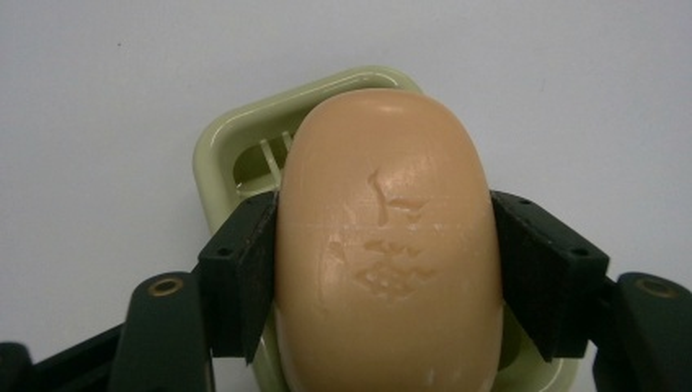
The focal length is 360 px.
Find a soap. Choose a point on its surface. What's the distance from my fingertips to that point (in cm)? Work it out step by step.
Where the fingertips would meet: at (376, 219), depth ≈ 11.4 cm
Soap: at (387, 309), depth ≈ 7.3 cm
Forward = object depth − fingertip depth = 7.3 − 11.4 = -4.1 cm
Right of the fingertips ≈ -0.1 cm
Down from the fingertips ≈ 1.6 cm
Straight-line distance = √(forward² + right² + down²) = √((-4.1)² + (-0.1)² + 1.6²) = 4.4 cm
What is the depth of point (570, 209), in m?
0.143
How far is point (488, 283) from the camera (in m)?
0.080
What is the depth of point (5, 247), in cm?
13.7
